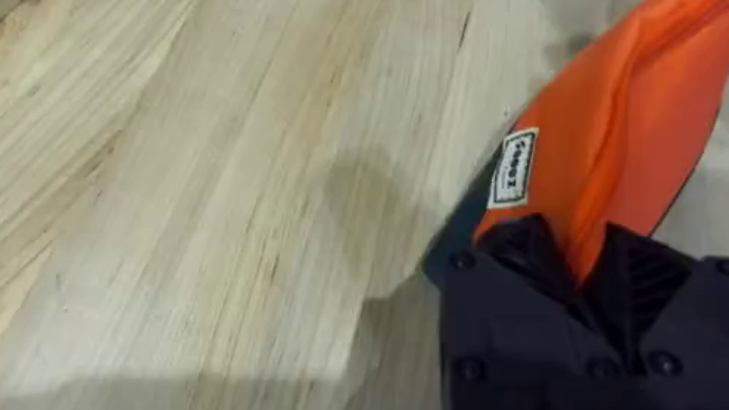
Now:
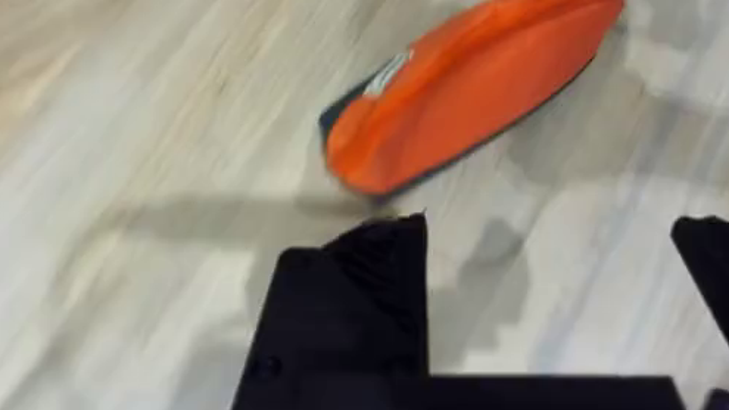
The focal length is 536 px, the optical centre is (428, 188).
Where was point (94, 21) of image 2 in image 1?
[53, 229]
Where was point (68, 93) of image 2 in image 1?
[29, 359]
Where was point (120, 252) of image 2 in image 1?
out of view
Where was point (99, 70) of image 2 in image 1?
[75, 303]
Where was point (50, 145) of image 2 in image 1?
out of view
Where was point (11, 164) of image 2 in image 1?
out of view
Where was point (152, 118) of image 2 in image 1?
[179, 355]
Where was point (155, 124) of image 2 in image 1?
[186, 363]
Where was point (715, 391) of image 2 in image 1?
out of view
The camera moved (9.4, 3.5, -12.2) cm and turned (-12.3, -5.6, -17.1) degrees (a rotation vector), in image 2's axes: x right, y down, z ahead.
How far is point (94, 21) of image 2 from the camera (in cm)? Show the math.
In image 1: (53, 229)
Lens distortion: small
Corrected for the turn = (53, 229) rotated by (12.3, 5.6, 17.1) degrees = (138, 14)
Disparity in x = 138 - 94 = 44 px
Pixels from centre = 138 - 428 = -290 px
Depth = (focal length * move right - pixels from centre * move ahead) / disparity = (536 * 9.4 - (-290) * (-12.2)) / 44 = (5038.4 - 3538) / 44 = 1500.4 / 44 = 34.1 cm
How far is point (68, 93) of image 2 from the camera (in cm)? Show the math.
In image 1: (29, 359)
Lens distortion: small
Corrected for the turn = (29, 359) rotated by (12.3, 5.6, 17.1) degrees = (99, 128)
Disparity in y = 128 - 93 = 35 px
Pixels from centre = 128 - 188 = -60 px
Depth = (focal length * move down - pixels from centre * move ahead) / disparity = (536 * 3.5 - (-60) * (-12.2)) / 35 = (1876 - 732) / 35 = 1144 / 35 = 32.7 cm
